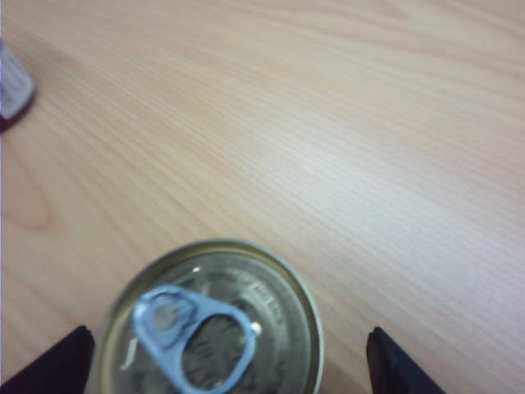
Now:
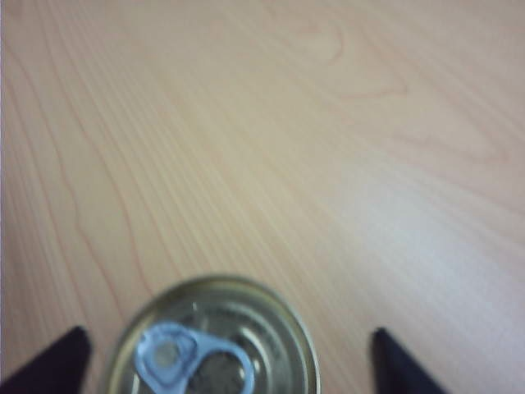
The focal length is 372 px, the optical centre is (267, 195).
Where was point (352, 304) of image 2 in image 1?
[82, 46]
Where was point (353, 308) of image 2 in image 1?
[83, 48]
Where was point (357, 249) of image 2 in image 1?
[87, 20]
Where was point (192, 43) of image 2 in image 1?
out of view
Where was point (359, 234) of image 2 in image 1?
[89, 12]
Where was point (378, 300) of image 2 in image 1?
[101, 39]
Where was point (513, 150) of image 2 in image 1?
out of view
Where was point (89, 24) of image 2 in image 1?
out of view
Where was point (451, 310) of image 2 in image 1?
[150, 29]
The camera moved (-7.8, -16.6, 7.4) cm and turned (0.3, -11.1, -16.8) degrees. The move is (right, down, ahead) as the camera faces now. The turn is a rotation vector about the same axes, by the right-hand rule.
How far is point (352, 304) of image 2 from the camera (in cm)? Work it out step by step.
Same point in image 1: (82, 46)
Lens distortion: small
With the camera's turn undone = (82, 46) rotated by (-0.3, 11.1, 16.8) degrees = (210, 23)
Shift in y = 23 - 304 = -281 px
Pixels from centre = 23 - 195 = -172 px
Depth = (focal length * move down - pixels from centre * move ahead) / shift = (372 * (-16.6) - (-172) * 7.4) / (-281) = (-6175.2 - (-1272.8)) / (-281) = -4902.4 / (-281) = 17.4 cm
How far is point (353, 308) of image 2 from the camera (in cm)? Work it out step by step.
Same point in image 1: (83, 48)
Lens distortion: small
With the camera's turn undone = (83, 48) rotated by (-0.3, 11.1, 16.8) degrees = (211, 25)
Shift in y = 25 - 308 = -283 px
Pixels from centre = 25 - 195 = -170 px
Depth = (focal length * move down - pixels from centre * move ahead) / shift = (372 * (-16.6) - (-170) * 7.4) / (-283) = (-6175.2 - (-1258)) / (-283) = -4917.2 / (-283) = 17.4 cm
